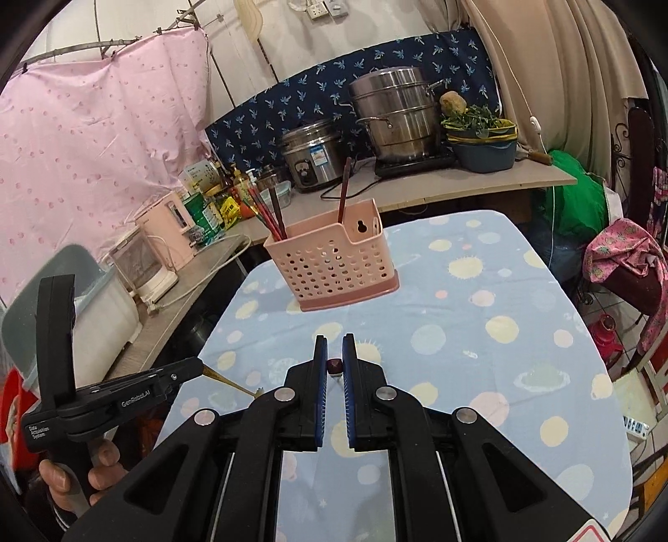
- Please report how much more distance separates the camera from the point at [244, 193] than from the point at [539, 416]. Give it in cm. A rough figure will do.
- about 93 cm
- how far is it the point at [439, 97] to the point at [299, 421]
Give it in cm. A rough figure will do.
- about 109 cm
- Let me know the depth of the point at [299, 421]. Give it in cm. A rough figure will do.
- about 7 cm
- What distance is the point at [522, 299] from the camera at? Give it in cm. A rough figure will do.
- about 30 cm
